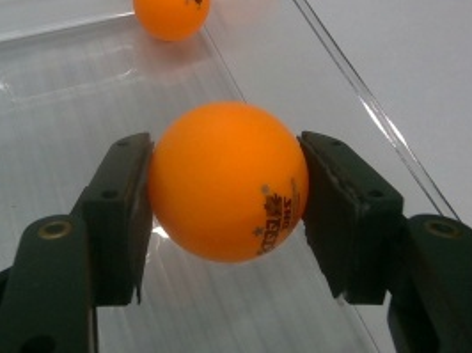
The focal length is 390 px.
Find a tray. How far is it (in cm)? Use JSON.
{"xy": [4, 71], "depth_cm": 19.9}
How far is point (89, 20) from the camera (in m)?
0.221
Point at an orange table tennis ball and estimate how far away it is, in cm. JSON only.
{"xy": [228, 171], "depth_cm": 6.9}
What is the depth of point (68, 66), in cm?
20.5
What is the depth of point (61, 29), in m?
0.215
